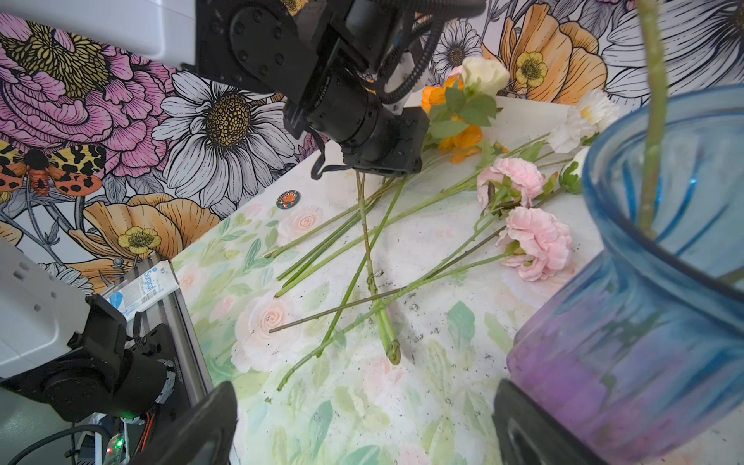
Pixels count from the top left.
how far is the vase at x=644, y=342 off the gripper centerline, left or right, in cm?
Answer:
12 cm right
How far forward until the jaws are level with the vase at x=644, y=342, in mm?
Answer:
15 mm
